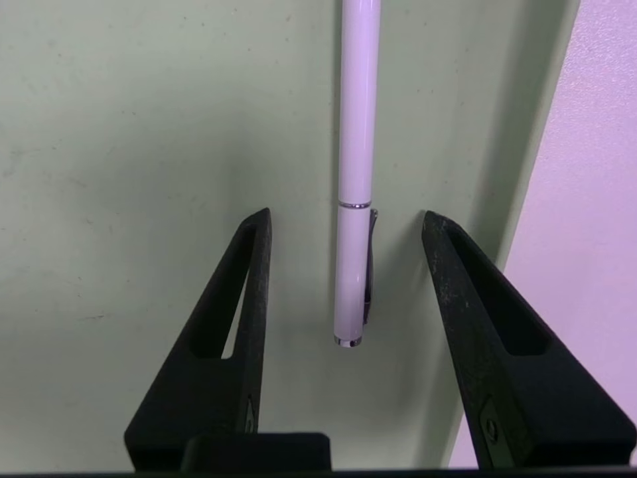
Operator: I want to know how far the white pen at 355,166 is from the camera.
(1) 46.1 centimeters
(2) 22.4 centimeters
(3) 10.9 centimeters
Robot: 3
Operator: point 233,68 vs point 342,409, which is further away
(1) point 233,68
(2) point 342,409
Robot: 2
Operator: From the camera's point of view, is point 176,73 or point 183,259 farther away?
(1) point 176,73
(2) point 183,259
Robot: 2
Operator: For this image, determine the depth of point 75,333.
(1) 13.8 centimeters
(2) 8.0 centimeters
Robot: 1
Operator: What's the camera depth reading for point 98,187?
(1) 16.5 centimeters
(2) 11.7 centimeters
Robot: 2
Operator: Say the depth of point 430,270.
(1) 2.5 centimeters
(2) 7.1 centimeters
(3) 4.2 centimeters
(4) 12.0 centimeters
Robot: 4
